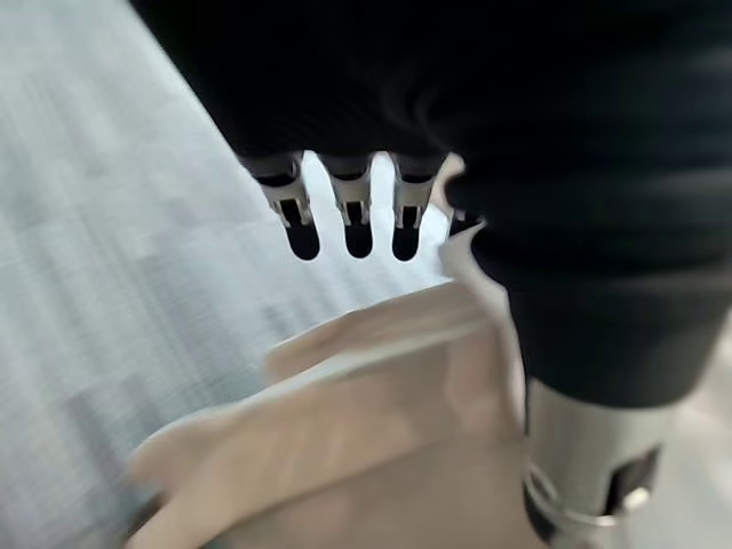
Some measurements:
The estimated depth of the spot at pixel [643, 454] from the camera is 75 millimetres.
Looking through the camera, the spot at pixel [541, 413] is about 83 millimetres away.
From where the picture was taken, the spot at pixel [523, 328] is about 76 millimetres away.
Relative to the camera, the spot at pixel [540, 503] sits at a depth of 94 millimetres.
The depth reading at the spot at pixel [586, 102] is 47 millimetres.
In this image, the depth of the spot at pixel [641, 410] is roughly 69 millimetres.
